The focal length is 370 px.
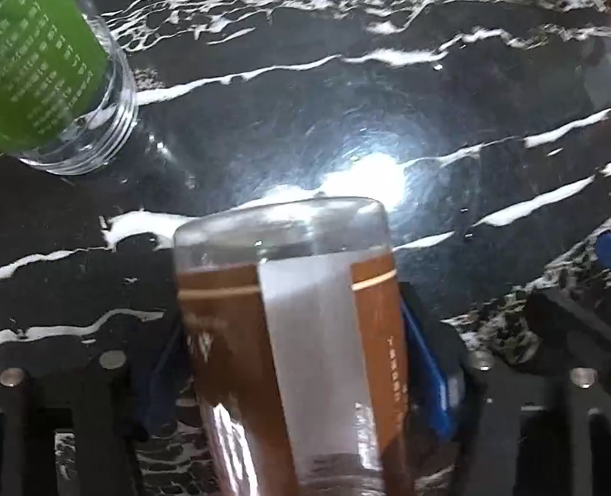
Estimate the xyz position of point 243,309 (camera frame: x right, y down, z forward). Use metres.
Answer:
(-0.013, 0.014, 0.078)

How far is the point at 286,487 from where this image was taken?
7.5 centimetres

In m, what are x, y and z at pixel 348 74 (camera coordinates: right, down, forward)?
(0.019, -0.073, 0.143)

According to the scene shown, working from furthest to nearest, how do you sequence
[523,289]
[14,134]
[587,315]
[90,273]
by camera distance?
[523,289] > [90,273] > [587,315] > [14,134]

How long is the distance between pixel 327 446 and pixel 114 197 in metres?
0.117

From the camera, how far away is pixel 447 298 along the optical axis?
14.6 centimetres

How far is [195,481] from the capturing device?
0.131 meters

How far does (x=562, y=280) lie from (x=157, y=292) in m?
0.186

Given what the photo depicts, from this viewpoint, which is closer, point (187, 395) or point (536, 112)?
point (187, 395)

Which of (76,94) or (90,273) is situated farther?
(90,273)

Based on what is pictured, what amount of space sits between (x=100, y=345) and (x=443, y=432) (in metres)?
0.125

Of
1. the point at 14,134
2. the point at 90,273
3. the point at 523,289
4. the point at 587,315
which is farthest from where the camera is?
the point at 523,289

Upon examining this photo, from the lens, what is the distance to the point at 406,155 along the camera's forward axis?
0.476 ft

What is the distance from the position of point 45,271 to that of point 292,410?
0.389 feet

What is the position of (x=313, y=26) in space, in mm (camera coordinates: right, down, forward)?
(4, -98, 142)

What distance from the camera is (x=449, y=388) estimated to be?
0.078 metres

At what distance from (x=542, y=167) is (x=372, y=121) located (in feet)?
0.307

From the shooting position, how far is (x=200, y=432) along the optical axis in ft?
0.435

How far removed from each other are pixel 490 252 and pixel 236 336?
120 mm

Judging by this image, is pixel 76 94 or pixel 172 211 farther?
pixel 172 211

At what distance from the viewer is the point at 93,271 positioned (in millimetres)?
129

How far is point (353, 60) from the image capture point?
14.4 cm

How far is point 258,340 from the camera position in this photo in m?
0.078
